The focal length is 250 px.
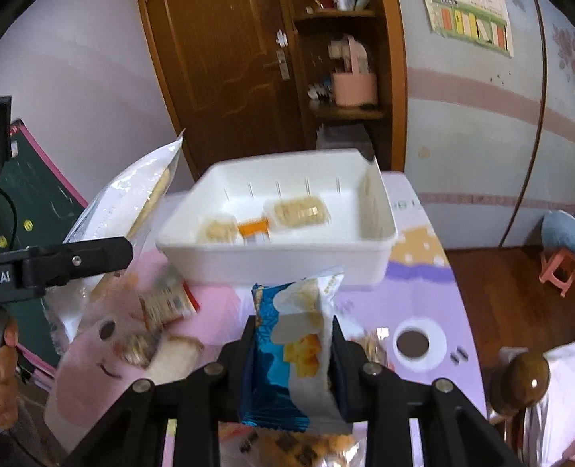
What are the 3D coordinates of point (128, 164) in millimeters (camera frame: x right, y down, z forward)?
(-825, -382, 1045)

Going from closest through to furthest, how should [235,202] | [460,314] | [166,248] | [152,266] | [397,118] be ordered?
1. [460,314]
2. [166,248]
3. [152,266]
4. [235,202]
5. [397,118]

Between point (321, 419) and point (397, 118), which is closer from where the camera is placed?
point (321, 419)

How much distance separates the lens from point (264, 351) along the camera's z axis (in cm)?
9.1

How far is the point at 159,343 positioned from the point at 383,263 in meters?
0.296

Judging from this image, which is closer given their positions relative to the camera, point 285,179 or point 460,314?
point 460,314

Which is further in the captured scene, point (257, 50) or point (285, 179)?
point (257, 50)

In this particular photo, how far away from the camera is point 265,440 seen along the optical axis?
14.6cm

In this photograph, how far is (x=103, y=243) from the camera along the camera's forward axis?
0.101 meters

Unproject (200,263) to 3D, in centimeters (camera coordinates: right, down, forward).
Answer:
(-11.4, 3.8, 30.5)

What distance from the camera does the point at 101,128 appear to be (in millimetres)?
823

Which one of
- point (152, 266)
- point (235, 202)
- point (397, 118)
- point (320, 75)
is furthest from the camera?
point (320, 75)

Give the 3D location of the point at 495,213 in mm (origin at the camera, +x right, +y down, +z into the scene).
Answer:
(1067, -139, 916)

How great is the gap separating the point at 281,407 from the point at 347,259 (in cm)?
19.3

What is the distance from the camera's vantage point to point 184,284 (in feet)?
1.136

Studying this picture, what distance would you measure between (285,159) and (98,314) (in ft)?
1.509

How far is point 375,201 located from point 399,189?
0.127 m

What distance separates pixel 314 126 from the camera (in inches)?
54.31

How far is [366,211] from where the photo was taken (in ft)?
1.329

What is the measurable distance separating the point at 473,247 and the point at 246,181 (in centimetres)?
129.0

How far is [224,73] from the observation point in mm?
1202

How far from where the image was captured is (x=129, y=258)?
117 millimetres

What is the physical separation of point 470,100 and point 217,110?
1371 mm
